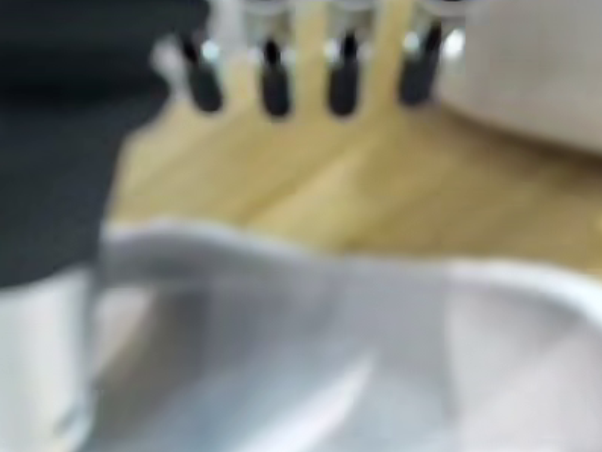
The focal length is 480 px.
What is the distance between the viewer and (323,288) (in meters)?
0.147

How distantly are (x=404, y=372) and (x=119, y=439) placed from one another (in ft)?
0.267

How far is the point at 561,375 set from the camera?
122mm

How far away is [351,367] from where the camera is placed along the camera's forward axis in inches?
5.44

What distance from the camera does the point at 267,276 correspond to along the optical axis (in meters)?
0.154

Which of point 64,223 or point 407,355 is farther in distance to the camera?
point 407,355

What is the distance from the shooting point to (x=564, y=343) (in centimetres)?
12.3

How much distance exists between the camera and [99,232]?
78 millimetres

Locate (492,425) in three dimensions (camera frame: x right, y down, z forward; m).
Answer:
(0.048, 0.050, 0.122)

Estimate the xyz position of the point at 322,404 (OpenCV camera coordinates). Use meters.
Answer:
(0.006, 0.048, 0.134)

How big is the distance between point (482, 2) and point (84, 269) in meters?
0.156

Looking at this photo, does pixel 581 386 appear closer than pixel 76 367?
No

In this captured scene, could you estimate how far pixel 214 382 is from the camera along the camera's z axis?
145mm

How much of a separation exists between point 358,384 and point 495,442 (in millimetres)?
37

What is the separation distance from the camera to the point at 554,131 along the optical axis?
160 mm

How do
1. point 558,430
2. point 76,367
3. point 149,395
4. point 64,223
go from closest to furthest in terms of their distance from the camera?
1. point 64,223
2. point 76,367
3. point 558,430
4. point 149,395

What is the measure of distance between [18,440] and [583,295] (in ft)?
0.434

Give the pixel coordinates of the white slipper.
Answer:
(388, 414)
